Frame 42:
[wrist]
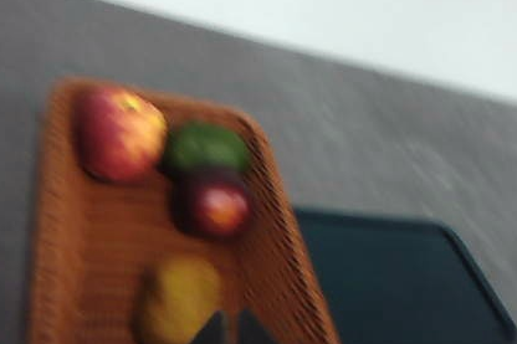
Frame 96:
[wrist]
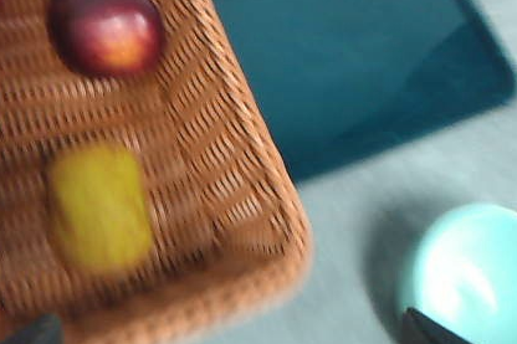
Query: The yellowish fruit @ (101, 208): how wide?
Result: approximately 2.0 inches
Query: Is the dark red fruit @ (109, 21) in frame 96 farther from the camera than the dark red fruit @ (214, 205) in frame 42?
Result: no
